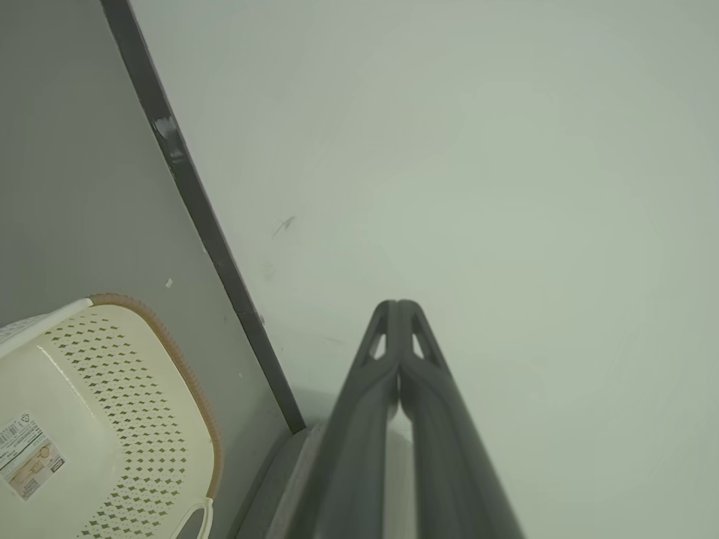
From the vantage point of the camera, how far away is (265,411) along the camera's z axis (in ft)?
2.631

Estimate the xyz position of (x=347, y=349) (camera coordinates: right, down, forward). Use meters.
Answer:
(-0.020, 0.157, 0.729)

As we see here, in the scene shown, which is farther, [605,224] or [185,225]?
[185,225]

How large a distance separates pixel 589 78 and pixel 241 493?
87.7 centimetres

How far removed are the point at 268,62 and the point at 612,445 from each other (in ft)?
3.032

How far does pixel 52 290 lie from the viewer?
1.439 ft

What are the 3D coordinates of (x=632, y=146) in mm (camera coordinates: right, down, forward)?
(363, -165, 434)

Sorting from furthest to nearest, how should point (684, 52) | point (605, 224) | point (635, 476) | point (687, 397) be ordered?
point (635, 476), point (687, 397), point (605, 224), point (684, 52)

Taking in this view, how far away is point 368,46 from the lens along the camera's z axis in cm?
47.3

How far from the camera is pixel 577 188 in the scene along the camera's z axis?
1.573 feet

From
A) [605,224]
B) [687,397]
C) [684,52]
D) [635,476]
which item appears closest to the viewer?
[684,52]

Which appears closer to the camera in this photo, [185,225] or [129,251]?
[129,251]

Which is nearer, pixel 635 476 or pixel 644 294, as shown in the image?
pixel 644 294

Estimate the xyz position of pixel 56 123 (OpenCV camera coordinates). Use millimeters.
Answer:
(-363, -175, 455)

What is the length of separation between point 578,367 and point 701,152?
1.293ft

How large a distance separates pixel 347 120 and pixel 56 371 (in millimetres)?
468

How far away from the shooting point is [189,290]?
2.100ft

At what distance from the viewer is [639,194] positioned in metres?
0.458

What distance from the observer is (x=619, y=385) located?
23.93 inches

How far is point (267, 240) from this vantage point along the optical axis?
66.2cm

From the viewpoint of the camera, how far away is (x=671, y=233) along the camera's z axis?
1.534ft

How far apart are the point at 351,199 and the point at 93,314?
35.6cm

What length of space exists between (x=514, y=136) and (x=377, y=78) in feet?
0.668
